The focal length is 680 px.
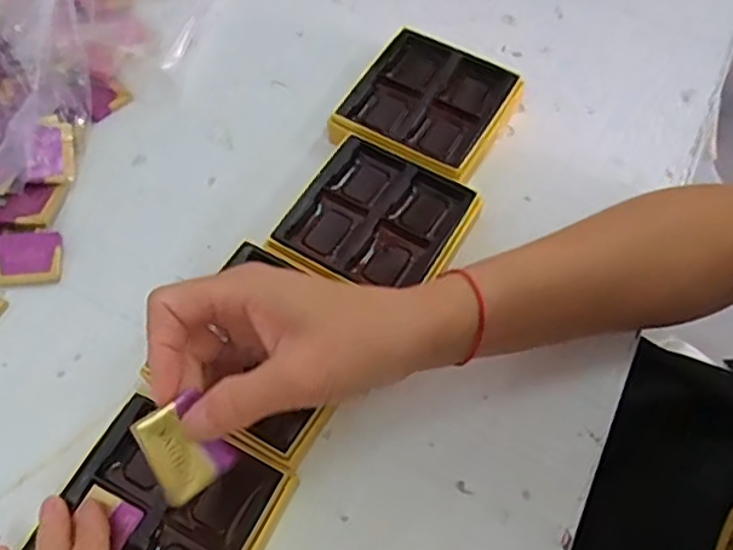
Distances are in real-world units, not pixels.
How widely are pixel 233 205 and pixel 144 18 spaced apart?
0.182 m

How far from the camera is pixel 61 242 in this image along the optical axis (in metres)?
0.425

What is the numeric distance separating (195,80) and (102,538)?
0.322m

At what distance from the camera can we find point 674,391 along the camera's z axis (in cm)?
52.7

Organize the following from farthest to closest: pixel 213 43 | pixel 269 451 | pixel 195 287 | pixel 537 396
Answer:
pixel 213 43
pixel 537 396
pixel 269 451
pixel 195 287

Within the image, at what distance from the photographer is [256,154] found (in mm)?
468

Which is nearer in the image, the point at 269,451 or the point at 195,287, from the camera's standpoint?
the point at 195,287

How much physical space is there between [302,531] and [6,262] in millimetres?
245

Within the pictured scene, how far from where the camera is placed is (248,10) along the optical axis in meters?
0.531

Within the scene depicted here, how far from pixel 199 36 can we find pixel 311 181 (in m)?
0.166

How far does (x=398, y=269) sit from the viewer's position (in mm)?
399

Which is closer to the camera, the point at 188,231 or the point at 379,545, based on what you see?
the point at 379,545

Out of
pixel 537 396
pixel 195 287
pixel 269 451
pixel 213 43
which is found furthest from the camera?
pixel 213 43

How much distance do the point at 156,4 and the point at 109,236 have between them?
0.205m

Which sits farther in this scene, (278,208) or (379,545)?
(278,208)

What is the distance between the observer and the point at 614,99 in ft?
1.602

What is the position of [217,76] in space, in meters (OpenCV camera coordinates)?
(-0.110, -0.146, 0.499)

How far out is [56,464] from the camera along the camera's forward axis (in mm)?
369

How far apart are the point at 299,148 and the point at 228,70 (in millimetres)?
92

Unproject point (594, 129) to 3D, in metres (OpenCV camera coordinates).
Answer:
(0.161, -0.103, 0.478)

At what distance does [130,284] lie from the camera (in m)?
0.417

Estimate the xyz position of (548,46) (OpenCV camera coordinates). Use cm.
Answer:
(13.8, -17.4, 51.5)

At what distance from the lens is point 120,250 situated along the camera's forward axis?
1.410ft
